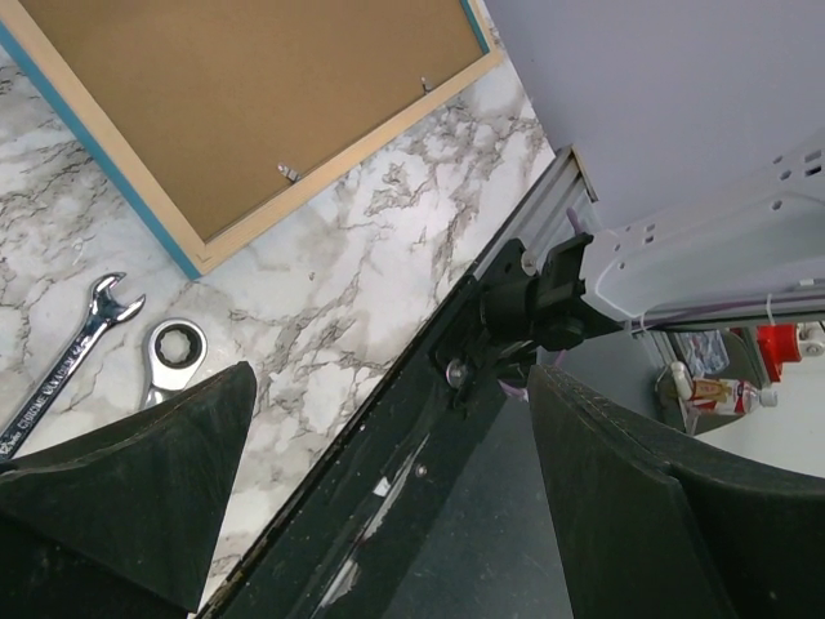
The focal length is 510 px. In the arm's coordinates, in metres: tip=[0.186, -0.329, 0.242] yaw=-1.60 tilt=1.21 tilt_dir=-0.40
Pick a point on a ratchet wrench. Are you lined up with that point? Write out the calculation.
Ratchet wrench: pixel (107, 312)
Spot straight below the gripper: (154, 394)
Offset right in the picture ≈ -0.031 m
Offset up in the picture ≈ 0.046 m
Picture right, in the arm's axes = (cos(yaw), sin(yaw)) = (cos(-1.60), sin(-1.60)) = (-0.029, -1.000)
Picture up, in the arm's axes = (-sin(yaw), cos(yaw)) = (1.000, -0.029)
Move = offset right × picture right + offset up × picture up = -0.031 × (-0.029, -1.000) + 0.046 × (1.000, -0.029) = (0.047, 0.030) m
Target = tip + move = (0.186, -0.329) + (0.047, 0.030) = (0.233, -0.299) m
Length of the move = √(0.047² + 0.030²) = 0.056 m
Lined up (within 0.02 m)? 0.056 ≥ 0.02, so no
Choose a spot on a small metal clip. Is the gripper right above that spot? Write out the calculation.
Small metal clip: pixel (293, 177)
Spot straight below the gripper: (154, 394)
Offset right in the picture ≈ 0.078 m
Offset up in the picture ≈ 0.162 m
Picture right, in the arm's axes = (cos(yaw), sin(yaw)) = (cos(-1.60), sin(-1.60)) = (-0.029, -1.000)
Picture up, in the arm's axes = (-sin(yaw), cos(yaw)) = (1.000, -0.029)
Move = offset right × picture right + offset up × picture up = 0.078 × (-0.029, -1.000) + 0.162 × (1.000, -0.029) = (0.160, -0.083) m
Target = tip + move = (0.186, -0.329) + (0.160, -0.083) = (0.346, -0.412) m
Length of the move = √(0.160² + (-0.083)²) = 0.180 m
Lined up (within 0.02 m)? 0.180 ≥ 0.02, so no
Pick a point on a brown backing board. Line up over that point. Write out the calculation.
Brown backing board: pixel (222, 90)
Spot straight below the gripper: (154, 394)
Offset right in the picture ≈ 0.020 m
Offset up in the picture ≈ 0.208 m
Picture right, in the arm's axes = (cos(yaw), sin(yaw)) = (cos(-1.60), sin(-1.60)) = (-0.029, -1.000)
Picture up, in the arm's axes = (-sin(yaw), cos(yaw)) = (1.000, -0.029)
Move = offset right × picture right + offset up × picture up = 0.020 × (-0.029, -1.000) + 0.208 × (1.000, -0.029) = (0.207, -0.026) m
Target = tip + move = (0.186, -0.329) + (0.207, -0.026) = (0.393, -0.355) m
Length of the move = √(0.207² + (-0.026)²) = 0.209 m
Lined up before moving (within 0.02 m)? 0.209 ≥ 0.02, so no
